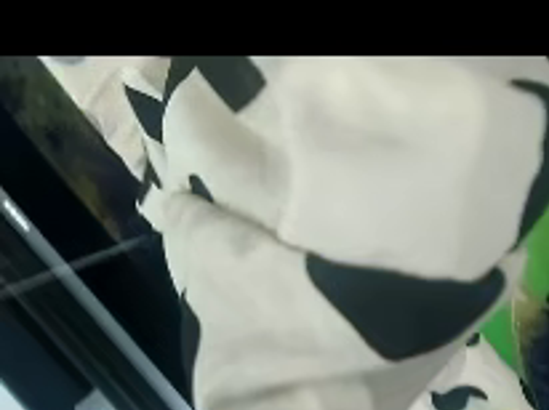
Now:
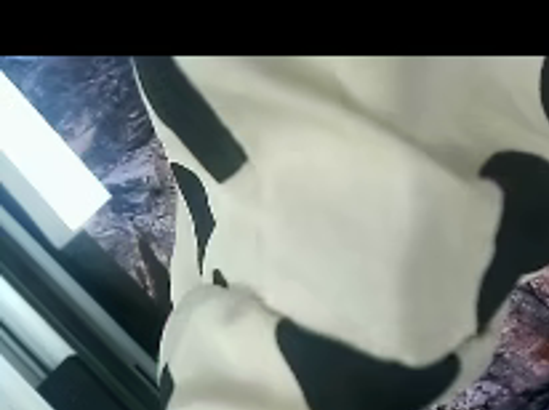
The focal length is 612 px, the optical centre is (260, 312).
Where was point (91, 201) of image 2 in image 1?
out of view
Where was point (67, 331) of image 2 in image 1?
out of view
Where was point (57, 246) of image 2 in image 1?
out of view
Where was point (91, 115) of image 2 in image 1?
out of view
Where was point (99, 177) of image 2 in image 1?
out of view
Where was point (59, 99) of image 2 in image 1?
out of view
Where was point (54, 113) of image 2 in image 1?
out of view
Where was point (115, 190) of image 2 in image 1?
out of view
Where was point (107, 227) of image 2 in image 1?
out of view
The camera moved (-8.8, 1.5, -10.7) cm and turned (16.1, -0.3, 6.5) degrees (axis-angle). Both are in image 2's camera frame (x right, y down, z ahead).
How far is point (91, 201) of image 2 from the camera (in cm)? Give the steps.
In image 1: out of view, so can't triangulate
Depth ≈ 54.3 cm
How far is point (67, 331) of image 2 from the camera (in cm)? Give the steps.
In image 1: out of view, so can't triangulate
Depth ≈ 54.8 cm
